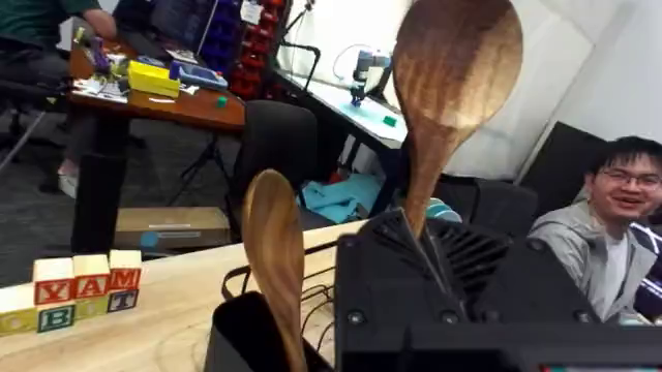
**At what distance from the camera does the spot at <31, 217> appear? Report lengths in metres.**
1.80 meters.

**Which object lies further away from the lens, the spot at <603, 20> or the spot at <212, 305>?**
The spot at <603, 20>.

**Which is farther out, the spot at <103, 265> or the spot at <229, 69>?**
The spot at <229, 69>.

**what is distance of the spot at <332, 190> to the camera
Report lengths in metres.**
2.43 meters.

**Range to the spot at <449, 348>? Report lengths in metres.**
0.10 meters.

